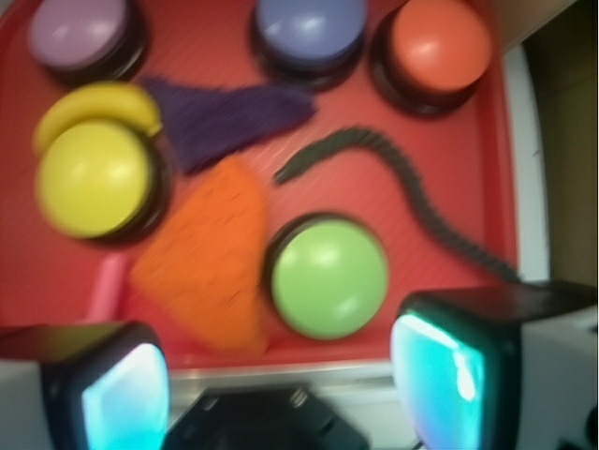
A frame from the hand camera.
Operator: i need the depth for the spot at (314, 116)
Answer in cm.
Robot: 23 cm from the camera.
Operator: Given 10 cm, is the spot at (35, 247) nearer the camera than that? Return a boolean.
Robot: False
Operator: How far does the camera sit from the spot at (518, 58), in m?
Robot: It's about 0.24 m away.
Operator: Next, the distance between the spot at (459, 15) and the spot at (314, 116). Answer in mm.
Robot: I'd say 121 mm.
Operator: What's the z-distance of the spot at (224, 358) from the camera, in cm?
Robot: 21 cm, roughly.
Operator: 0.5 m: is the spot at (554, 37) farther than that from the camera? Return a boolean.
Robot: False
